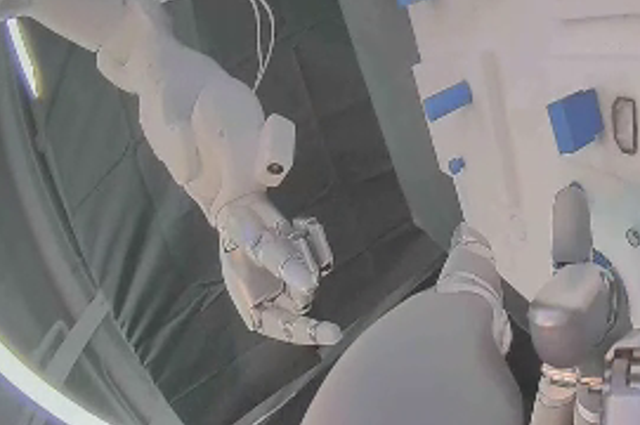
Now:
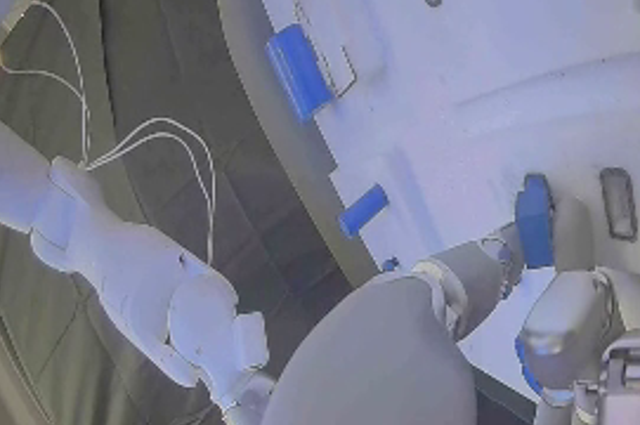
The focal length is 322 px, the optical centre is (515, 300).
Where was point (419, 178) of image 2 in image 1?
[509, 83]
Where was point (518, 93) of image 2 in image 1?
[625, 26]
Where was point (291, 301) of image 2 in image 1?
[339, 189]
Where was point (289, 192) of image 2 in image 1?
[355, 84]
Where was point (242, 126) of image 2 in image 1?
[320, 9]
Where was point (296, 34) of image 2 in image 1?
out of view
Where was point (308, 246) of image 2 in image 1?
[363, 141]
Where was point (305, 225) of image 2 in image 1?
[365, 120]
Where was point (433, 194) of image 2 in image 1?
[519, 101]
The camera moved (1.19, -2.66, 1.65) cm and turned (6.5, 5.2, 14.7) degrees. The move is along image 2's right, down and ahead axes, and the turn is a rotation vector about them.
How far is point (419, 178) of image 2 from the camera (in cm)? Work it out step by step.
Match in image 1: (509, 83)
Lens distortion: too large to triangulate
Depth by eye ~ 20.0 cm
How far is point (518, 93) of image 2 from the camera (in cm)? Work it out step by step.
Match in image 1: (625, 26)
Lens distortion: too large to triangulate
Depth by eye ~ 11.6 cm
